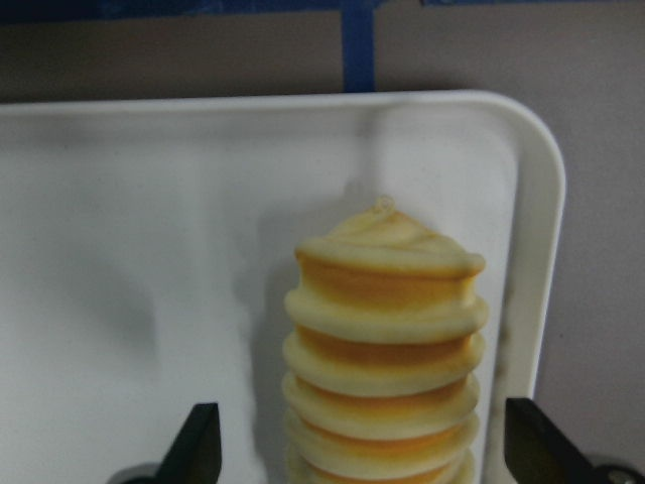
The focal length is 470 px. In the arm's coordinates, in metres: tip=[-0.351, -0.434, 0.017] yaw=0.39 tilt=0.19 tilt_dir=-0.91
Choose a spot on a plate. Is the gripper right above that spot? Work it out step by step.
Plate: pixel (155, 217)
Going straight down, the gripper lands at: (359, 410)
Offset right in the picture ≈ -0.066 m
Offset up in the picture ≈ 0.066 m
Picture right, in the arm's axes = (cos(yaw), sin(yaw)) = (cos(0.39), sin(0.39)) = (0.925, 0.380)
Picture up, in the arm's axes = (-sin(yaw), cos(yaw)) = (-0.380, 0.925)
Move = offset right * picture right + offset up * picture up = -0.066 * (0.925, 0.380) + 0.066 * (-0.380, 0.925) = (-0.086, 0.036) m
Target = tip + move = (-0.351, -0.434) + (-0.086, 0.036) = (-0.437, -0.398) m
Distance to move = sqrt((-0.086)^2 + 0.036^2) = 0.093 m
Lined up (within 0.02 m)? 0.093 >= 0.02, so no
